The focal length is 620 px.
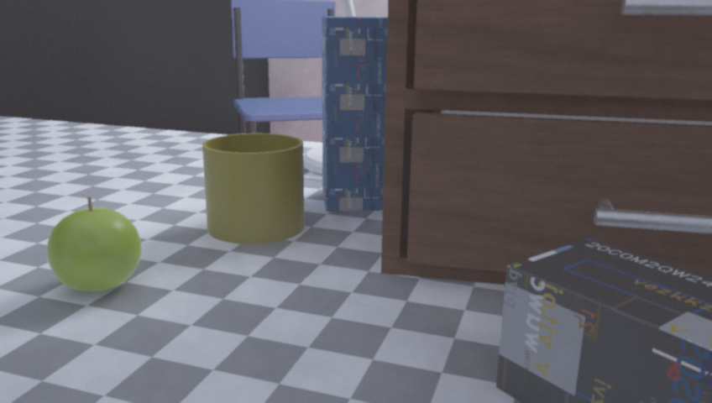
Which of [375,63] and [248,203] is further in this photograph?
[375,63]

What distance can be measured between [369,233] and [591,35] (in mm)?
262

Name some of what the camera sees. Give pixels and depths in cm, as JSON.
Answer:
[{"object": "mug", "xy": [253, 187], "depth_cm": 53.1}, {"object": "box", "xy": [353, 112], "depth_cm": 61.0}]

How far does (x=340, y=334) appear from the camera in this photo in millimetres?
396

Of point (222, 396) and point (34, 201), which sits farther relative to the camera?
point (34, 201)

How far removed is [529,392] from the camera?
1.058 ft

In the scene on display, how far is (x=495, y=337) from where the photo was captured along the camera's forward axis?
39.6cm

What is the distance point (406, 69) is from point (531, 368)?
0.737 ft

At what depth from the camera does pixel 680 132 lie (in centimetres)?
40.5

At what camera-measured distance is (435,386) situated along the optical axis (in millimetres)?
343

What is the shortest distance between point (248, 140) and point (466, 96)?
248mm

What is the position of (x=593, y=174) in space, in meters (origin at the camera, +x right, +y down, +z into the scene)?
(0.161, -0.019, 0.424)

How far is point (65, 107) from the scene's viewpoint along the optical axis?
2550 mm

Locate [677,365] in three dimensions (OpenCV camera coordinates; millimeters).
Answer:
(131, 67, 255)

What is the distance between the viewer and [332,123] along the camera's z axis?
2.004ft

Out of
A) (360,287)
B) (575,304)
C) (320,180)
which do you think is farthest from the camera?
(320,180)

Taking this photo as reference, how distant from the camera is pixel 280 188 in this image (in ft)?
1.776

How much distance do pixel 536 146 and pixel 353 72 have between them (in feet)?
0.753
